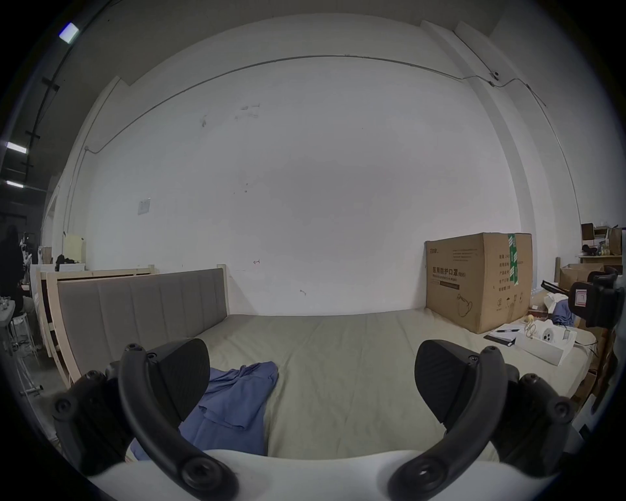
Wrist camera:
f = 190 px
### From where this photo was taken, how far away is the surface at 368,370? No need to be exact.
2 ft

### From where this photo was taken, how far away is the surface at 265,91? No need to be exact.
4 ft

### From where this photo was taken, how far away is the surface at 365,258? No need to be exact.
4 ft

